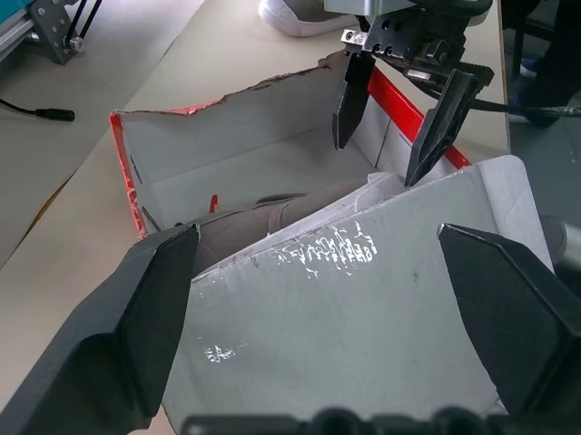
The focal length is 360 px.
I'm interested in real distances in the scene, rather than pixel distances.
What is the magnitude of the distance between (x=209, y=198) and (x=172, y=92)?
5.74 inches

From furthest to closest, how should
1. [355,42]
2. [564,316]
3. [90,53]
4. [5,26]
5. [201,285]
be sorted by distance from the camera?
[90,53], [5,26], [355,42], [201,285], [564,316]

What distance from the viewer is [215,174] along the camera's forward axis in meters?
0.309

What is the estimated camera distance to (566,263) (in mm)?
371

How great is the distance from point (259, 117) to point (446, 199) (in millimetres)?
165

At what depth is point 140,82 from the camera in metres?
0.376

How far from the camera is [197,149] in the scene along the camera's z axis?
29.3cm

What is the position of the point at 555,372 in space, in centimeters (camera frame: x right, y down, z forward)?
(4.6, 2.7, 6.1)

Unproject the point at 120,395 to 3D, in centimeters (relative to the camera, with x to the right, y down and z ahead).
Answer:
(-3.3, 3.4, 6.8)

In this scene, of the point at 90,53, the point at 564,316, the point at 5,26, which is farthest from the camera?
the point at 90,53

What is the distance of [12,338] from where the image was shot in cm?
23.7

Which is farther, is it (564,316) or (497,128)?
(497,128)

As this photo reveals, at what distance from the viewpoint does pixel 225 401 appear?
0.174m

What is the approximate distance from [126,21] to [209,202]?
30.1 centimetres

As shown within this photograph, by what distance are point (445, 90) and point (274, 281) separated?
0.473ft

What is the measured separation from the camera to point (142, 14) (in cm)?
44.0

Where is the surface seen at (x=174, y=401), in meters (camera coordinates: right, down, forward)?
(-0.056, 0.088, 0.169)

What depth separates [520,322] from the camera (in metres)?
0.069

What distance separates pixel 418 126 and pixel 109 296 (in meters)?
0.234

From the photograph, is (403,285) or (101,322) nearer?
(101,322)

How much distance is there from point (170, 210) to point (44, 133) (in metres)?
0.162

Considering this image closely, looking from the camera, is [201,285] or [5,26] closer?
[201,285]

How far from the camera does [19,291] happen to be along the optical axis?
0.253 m
